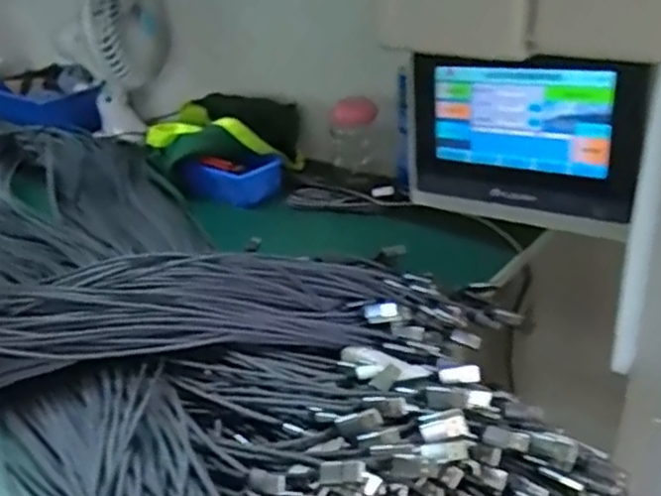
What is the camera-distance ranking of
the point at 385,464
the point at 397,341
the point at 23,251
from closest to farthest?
the point at 385,464
the point at 397,341
the point at 23,251

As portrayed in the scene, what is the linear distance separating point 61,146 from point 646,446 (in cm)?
100.4

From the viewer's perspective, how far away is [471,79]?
24.43 inches

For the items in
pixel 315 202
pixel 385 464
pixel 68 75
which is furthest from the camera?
pixel 68 75

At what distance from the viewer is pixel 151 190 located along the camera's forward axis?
1013 mm

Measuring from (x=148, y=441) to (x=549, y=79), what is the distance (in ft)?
1.429

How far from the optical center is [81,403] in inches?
22.92

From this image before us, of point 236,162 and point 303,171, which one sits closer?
point 236,162

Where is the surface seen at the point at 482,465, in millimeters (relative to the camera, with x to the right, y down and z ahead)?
(98, 141, 449)

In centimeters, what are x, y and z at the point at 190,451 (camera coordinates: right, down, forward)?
(-10.0, 14.6, 48.5)

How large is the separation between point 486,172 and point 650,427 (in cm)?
25.7

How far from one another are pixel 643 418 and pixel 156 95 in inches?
56.29

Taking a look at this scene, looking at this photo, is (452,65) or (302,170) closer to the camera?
(452,65)

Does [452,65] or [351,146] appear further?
[351,146]

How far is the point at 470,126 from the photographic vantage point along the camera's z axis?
24.70 inches

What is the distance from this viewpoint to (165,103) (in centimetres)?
173.7

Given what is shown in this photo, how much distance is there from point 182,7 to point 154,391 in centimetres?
133.9

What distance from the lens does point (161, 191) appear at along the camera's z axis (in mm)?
1017

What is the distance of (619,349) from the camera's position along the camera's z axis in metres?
0.528

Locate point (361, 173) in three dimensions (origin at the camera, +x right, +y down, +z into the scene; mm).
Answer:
(46, -113, 1039)

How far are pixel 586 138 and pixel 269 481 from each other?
1.220 ft

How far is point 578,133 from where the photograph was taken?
0.578 metres

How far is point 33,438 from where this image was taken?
0.571 m
